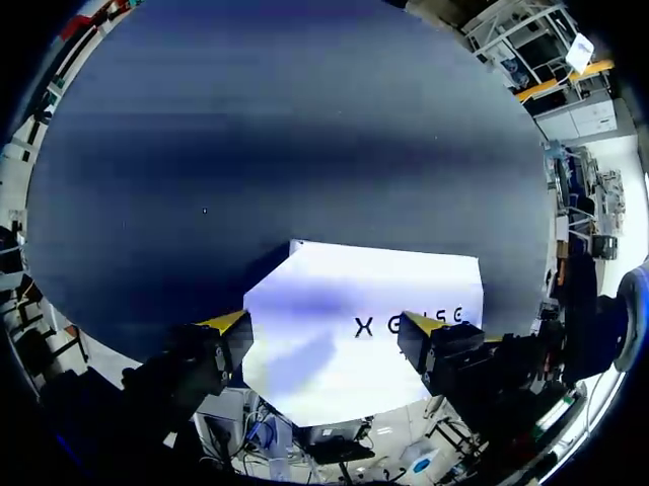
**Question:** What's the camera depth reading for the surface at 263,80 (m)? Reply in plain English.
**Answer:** Close to 0.17 m.

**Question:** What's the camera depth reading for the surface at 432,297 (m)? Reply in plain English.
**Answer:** Close to 0.17 m.

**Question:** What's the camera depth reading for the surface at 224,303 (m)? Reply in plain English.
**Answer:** Close to 0.17 m.

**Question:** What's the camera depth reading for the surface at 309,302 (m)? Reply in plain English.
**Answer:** Close to 0.14 m.

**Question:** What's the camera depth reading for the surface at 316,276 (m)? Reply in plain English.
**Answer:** Close to 0.15 m.

